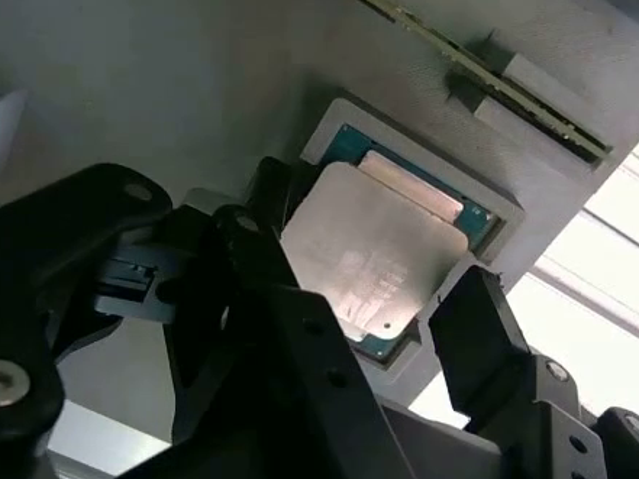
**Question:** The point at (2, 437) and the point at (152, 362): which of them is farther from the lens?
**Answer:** the point at (152, 362)

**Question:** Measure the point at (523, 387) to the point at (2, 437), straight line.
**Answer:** 89 mm

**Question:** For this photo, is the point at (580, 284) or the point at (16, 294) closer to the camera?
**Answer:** the point at (16, 294)

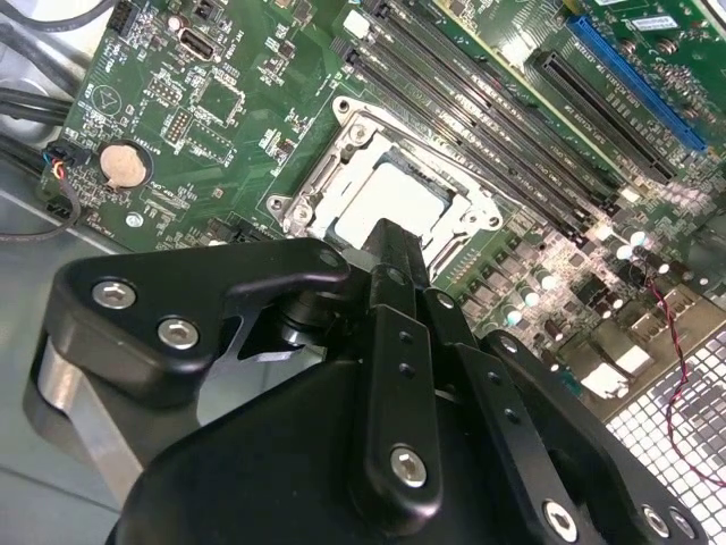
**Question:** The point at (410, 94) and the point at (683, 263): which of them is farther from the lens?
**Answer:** the point at (683, 263)

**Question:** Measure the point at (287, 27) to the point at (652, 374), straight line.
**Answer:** 251 mm

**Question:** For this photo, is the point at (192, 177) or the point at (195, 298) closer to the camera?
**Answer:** the point at (195, 298)

